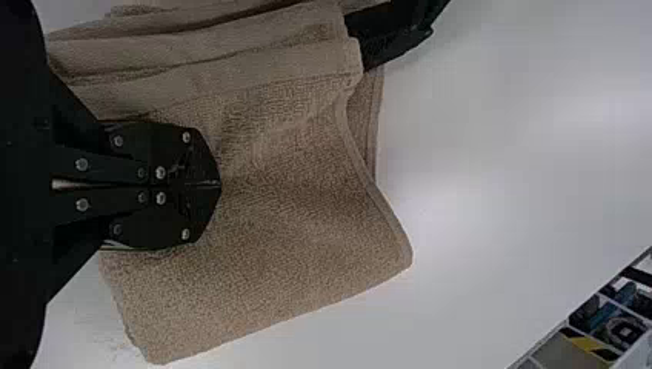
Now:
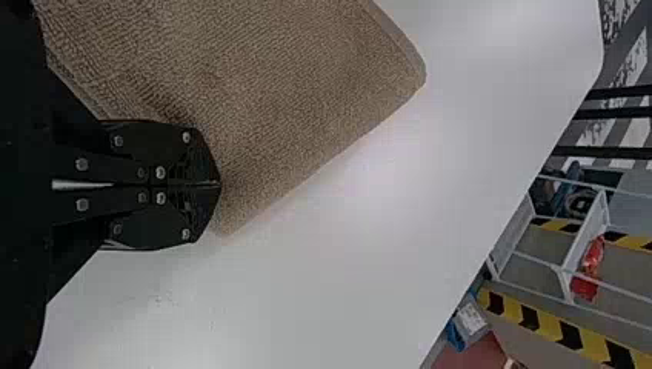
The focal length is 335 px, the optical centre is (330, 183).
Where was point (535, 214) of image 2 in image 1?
[569, 325]
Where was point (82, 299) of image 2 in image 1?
[86, 345]
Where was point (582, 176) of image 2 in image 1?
[635, 300]
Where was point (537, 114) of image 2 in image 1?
[581, 258]
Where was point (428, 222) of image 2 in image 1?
[427, 342]
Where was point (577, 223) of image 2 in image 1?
[615, 352]
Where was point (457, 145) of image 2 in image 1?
[481, 274]
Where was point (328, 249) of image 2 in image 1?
[317, 348]
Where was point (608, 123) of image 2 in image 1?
out of view
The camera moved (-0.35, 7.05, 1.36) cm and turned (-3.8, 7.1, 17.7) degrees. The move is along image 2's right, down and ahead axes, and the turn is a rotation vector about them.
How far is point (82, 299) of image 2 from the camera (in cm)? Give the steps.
Same point in image 1: (86, 345)
Lens distortion: small
Corrected for the turn = (86, 345) rotated by (3.8, -7.1, -17.7) degrees = (92, 408)
Parallax in y = 408 − 299 = 109 px
Pixels from centre = 408 − 183 = 225 px
Depth = (focal length × move down − pixels from centre × move ahead) ÷ parallax = (335 × 7.05 − 225 × 1.36) ÷ 109 = (2361.75 − 306) ÷ 109 = 2055.75 ÷ 109 = 18.9 cm
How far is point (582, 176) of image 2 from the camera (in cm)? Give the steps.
Same point in image 1: (635, 300)
Lens distortion: small
Corrected for the turn = (635, 300) rotated by (3.8, -7.1, -17.7) degrees = (579, 185)
Parallax in y = 185 − 176 = 9 px, too small to triangulate
Depth ≈ 227.9 cm
